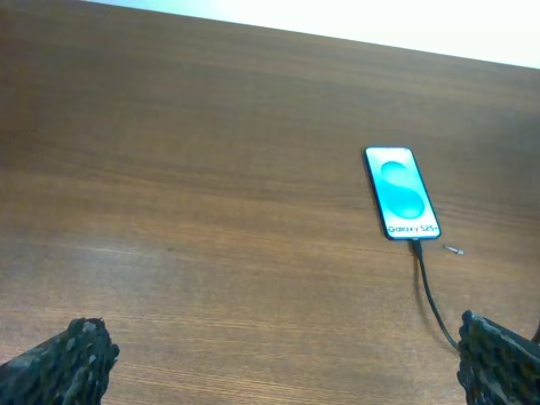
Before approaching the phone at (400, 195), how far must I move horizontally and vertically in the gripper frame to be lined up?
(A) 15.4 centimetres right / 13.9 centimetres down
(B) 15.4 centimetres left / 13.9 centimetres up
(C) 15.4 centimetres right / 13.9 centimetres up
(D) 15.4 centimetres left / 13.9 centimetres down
A
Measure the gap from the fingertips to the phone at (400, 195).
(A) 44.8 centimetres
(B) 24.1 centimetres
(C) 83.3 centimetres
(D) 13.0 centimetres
A
